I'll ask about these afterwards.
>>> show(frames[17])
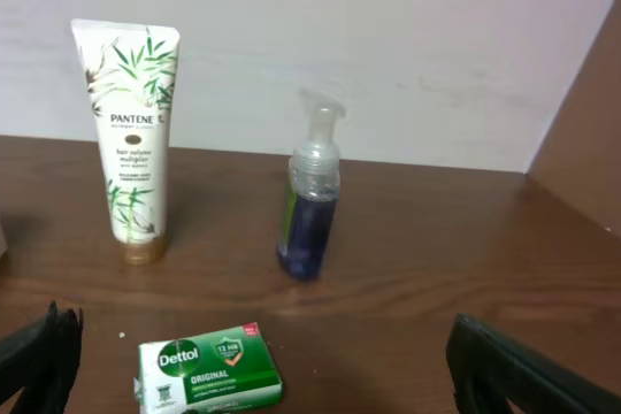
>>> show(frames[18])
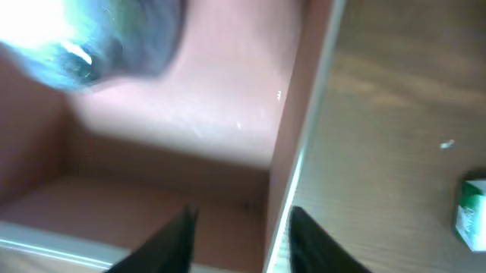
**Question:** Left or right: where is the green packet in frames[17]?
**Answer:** left

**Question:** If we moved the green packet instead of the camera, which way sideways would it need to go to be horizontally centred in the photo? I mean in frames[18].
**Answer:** left

